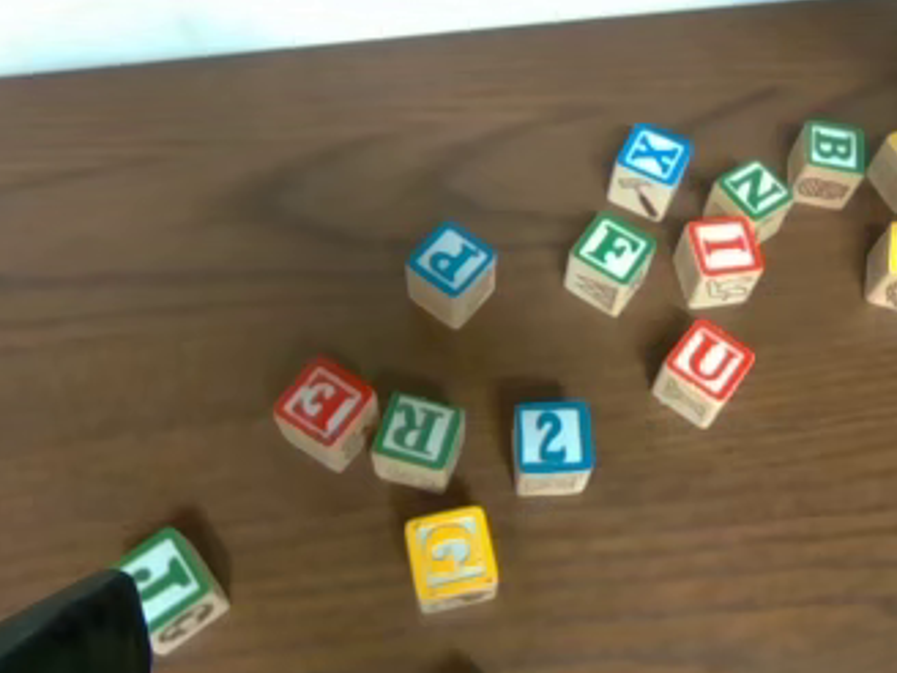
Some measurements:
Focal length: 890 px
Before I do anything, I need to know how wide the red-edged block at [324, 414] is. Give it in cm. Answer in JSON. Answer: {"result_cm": 3.7}
